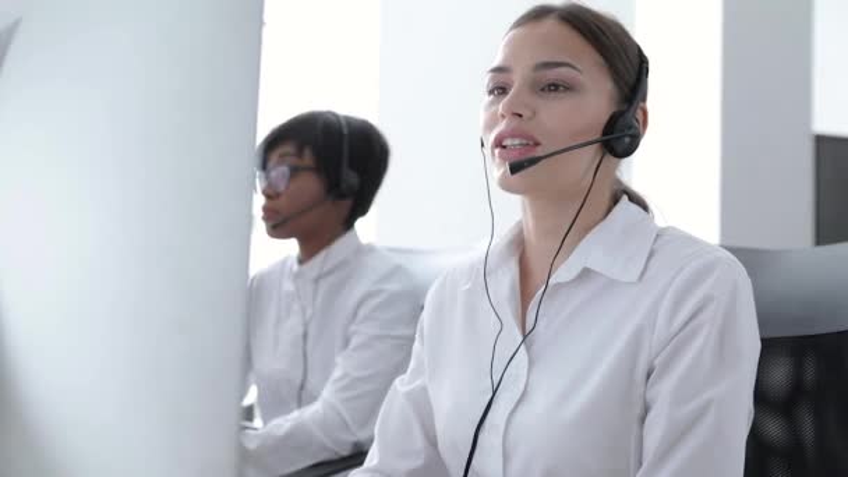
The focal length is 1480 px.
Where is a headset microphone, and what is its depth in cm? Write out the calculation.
Location: (557, 152)
Endpoints: (509, 169), (631, 133)
Apparent span = √((631 - 509)² + (169 - 133)²) = 127 px
Real span ≈ 14.1 cm
Depth = focal length · real span / apparent span = 1480 · 14.1 / 127 = 164.3 cm
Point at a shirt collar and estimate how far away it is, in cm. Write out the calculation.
Location: (596, 248)
Endpoints: (490, 260), (656, 236)
Apparent span = √((656 - 490)² + (260 - 236)²) = 168 px
Real span ≈ 18.9 cm
Depth = focal length · real span / apparent span = 1480 · 18.9 / 168 = 166.5 cm
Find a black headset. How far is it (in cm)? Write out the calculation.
Location: (628, 117)
Endpoints: (615, 156), (646, 56)
Apparent span = √((646 - 615)² + (156 - 56)²) = 105 px
Real span ≈ 12.0 cm
Depth = focal length · real span / apparent span = 1480 · 12.0 / 105 = 169.1 cm
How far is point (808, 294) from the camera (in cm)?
162.2
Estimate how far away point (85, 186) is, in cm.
139.1
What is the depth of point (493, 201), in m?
2.119
